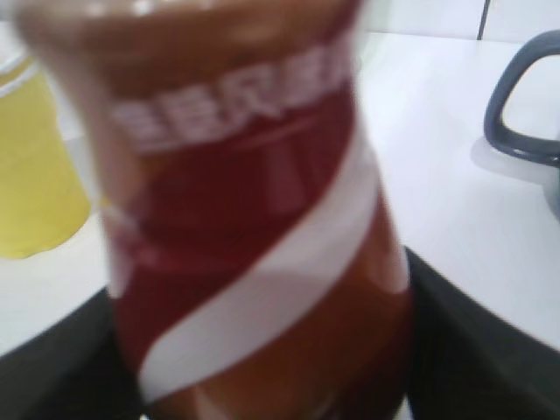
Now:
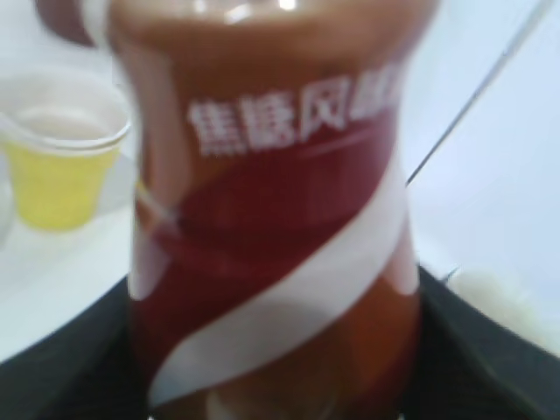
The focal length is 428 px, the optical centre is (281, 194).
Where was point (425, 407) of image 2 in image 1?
on the gripper
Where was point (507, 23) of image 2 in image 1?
out of view
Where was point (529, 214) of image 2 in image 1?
out of view
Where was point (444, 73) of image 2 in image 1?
out of view
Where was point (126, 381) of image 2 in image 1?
on the gripper
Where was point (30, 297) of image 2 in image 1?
out of view
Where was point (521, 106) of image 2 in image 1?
out of view
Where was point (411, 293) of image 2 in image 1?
on the gripper
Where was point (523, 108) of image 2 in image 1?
out of view
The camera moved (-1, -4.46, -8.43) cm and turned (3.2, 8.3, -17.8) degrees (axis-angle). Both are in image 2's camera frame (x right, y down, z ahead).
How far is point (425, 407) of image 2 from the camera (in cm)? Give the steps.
Match in image 1: it moves with the camera, so can't triangulate
Estimated depth ≈ 8.7 cm
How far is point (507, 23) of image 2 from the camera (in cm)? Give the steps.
Match in image 1: out of view, so can't triangulate
Estimated depth ≈ 36.1 cm
